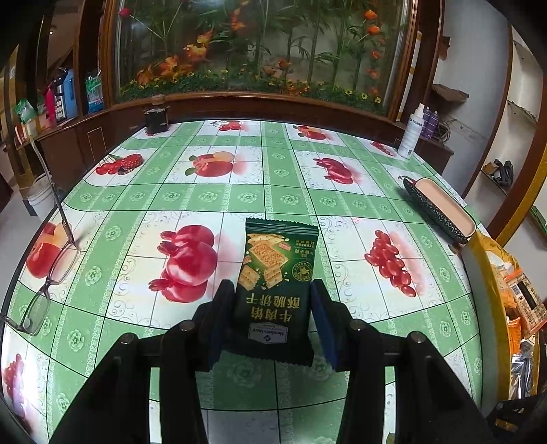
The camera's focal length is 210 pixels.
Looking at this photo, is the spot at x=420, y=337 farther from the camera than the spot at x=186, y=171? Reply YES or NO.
NO
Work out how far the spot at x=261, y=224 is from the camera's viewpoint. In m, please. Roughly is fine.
Its depth is about 0.15 meters.
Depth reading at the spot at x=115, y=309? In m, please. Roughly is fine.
Depth: 0.13 meters.
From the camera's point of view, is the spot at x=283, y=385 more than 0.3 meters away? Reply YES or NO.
NO
